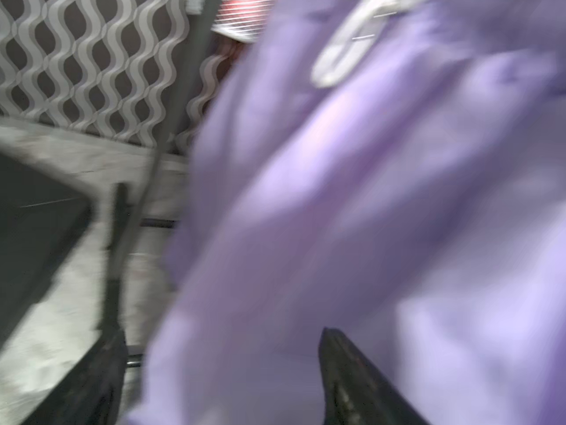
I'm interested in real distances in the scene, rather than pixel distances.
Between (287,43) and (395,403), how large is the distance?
23.4cm

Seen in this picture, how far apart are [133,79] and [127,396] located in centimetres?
43.6

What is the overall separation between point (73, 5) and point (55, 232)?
300 mm

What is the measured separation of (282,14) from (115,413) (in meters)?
0.27

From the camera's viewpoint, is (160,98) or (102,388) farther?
(160,98)

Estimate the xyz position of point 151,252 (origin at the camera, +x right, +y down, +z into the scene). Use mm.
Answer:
(-209, 58, 442)

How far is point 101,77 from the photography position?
0.43m

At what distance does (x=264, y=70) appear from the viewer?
24.7cm

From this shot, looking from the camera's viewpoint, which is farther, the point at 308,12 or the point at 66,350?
the point at 66,350

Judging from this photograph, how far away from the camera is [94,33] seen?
1.245ft

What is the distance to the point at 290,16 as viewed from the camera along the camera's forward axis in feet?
0.77

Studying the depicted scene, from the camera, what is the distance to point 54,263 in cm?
31.7

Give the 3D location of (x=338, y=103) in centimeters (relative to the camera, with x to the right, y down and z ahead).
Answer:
(3.1, -6.0, 17.6)

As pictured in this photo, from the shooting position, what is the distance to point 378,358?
14.3 cm

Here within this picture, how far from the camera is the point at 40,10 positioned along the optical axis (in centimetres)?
33.7

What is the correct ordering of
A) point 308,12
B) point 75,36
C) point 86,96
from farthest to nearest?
point 86,96
point 75,36
point 308,12

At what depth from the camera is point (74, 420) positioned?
6.0cm

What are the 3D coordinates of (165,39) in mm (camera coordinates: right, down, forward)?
(-184, -254, 415)

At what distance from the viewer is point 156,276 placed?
428mm

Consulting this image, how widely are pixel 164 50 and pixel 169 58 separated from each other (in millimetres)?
15

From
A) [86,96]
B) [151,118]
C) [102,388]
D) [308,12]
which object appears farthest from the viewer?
[151,118]

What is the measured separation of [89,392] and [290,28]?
0.829 ft

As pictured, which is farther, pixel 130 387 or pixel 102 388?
pixel 130 387
